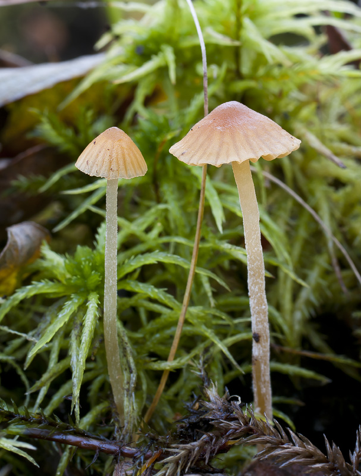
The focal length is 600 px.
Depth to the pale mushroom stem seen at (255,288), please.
79 mm
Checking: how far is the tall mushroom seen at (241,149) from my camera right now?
70 mm
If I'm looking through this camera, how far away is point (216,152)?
70 mm
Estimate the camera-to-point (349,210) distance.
117 mm
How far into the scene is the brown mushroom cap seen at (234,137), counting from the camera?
70 mm
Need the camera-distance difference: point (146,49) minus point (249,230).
37 mm
